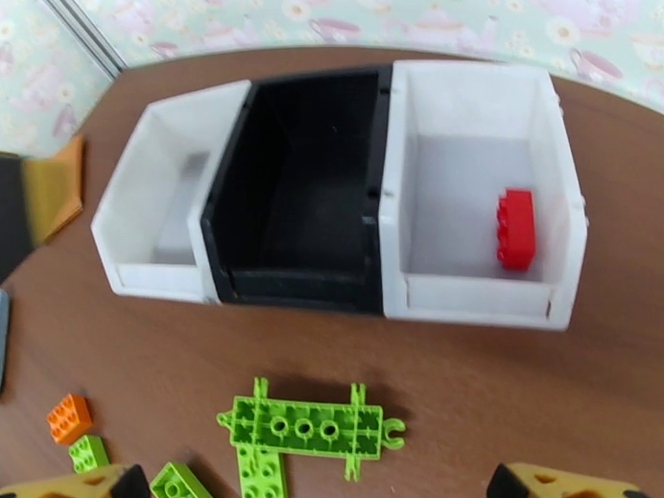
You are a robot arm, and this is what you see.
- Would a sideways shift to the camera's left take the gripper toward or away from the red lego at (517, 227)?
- Away from.
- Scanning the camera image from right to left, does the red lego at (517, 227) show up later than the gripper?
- No.
